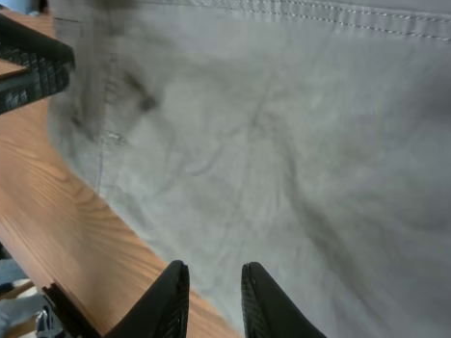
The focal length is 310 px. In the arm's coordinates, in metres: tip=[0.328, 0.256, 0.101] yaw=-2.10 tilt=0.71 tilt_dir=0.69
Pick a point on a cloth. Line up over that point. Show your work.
Cloth: at (288, 124)
Spot straight below the gripper: (334, 196)
Gap right in the image ≈ -0.031 m
Gap up in the image ≈ 0.039 m
Image right, in the arm's axes = (cos(yaw), sin(yaw)) = (cos(-2.10), sin(-2.10)) = (-0.505, -0.863)
Image up, in the arm's axes = (-sin(yaw), cos(yaw)) = (0.863, -0.505)
Move = gap right * image right + gap up * image up = -0.031 * (-0.505, -0.863) + 0.039 * (0.863, -0.505) = (0.049, 0.007) m
New position = tip + move = (0.328, 0.256) + (0.049, 0.007) = (0.377, 0.263) m
Distance to move = sqrt(0.049^2 + 0.007^2) = 0.049 m
Already lined up (within 0.02 m)? 0.049 >= 0.02, so no
